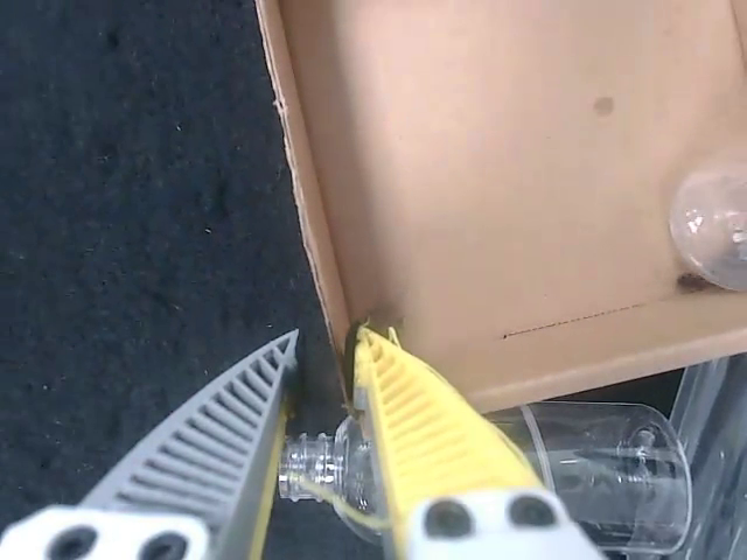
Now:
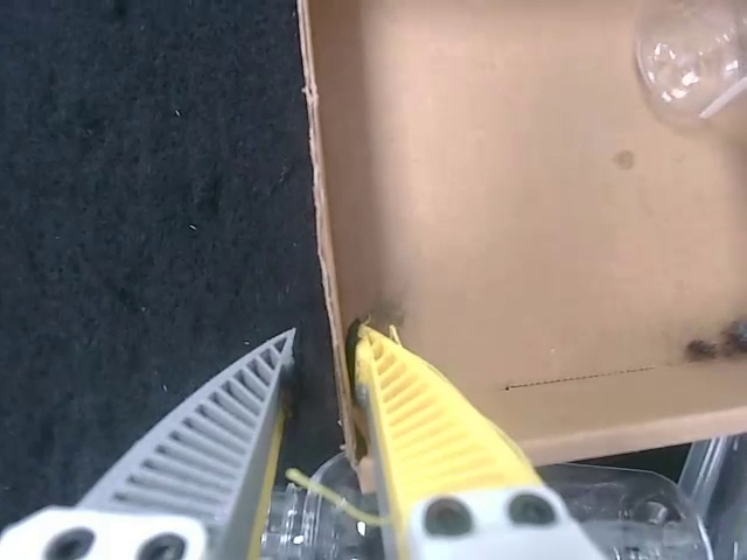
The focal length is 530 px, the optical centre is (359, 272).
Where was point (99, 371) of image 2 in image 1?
[150, 364]
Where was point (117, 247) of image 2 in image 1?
[147, 257]
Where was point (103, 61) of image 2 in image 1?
[106, 91]
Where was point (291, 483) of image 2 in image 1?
[321, 434]
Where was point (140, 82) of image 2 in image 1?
[142, 105]
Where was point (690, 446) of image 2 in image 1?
[684, 369]
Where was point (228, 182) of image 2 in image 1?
[232, 186]
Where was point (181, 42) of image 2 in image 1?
[171, 62]
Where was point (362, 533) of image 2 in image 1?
hidden
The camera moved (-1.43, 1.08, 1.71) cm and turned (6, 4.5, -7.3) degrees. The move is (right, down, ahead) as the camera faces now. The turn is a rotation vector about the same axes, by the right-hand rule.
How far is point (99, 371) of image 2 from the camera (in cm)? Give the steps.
Same point in image 1: (150, 364)
Lens distortion: small
Without the rotation = (150, 364) rotated by (-6, -4.5, 7.3) degrees = (81, 395)
Disparity in y = 395 - 371 = 24 px
Pixels from centre = 395 - 272 = 123 px
Depth = (focal length * move down - pixels from centre * move ahead) / disparity = (530 * 1.08 - 123 * 1.71) / 24 = (572.4 - 210.33) / 24 = 362.07 / 24 = 15.1 cm
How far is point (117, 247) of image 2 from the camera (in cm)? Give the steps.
Same point in image 1: (147, 257)
Lens distortion: small
Without the rotation = (147, 257) rotated by (-6, -4.5, 7.3) degrees = (97, 282)
Disparity in y = 282 - 247 = 35 px
Pixels from centre = 282 - 272 = 10 px
Depth = (focal length * move down - pixels from centre * move ahead) / disparity = (530 * 1.08 - 10 * 1.71) / 35 = (572.4 - 17.1) / 35 = 555.3 / 35 = 15.9 cm
